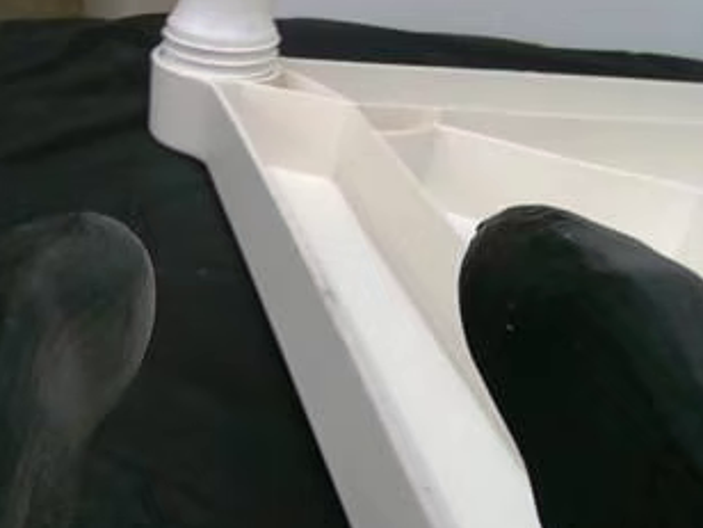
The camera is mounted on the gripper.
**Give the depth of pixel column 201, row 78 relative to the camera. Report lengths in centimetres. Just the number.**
37.2

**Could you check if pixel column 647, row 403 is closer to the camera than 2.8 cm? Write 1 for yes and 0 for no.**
0

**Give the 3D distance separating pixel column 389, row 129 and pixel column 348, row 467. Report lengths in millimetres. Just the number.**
193

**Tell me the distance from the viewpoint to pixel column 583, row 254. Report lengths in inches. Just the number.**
3.4

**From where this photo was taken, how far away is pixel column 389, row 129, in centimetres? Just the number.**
38.1

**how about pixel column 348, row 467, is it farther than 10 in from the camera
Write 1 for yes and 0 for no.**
0

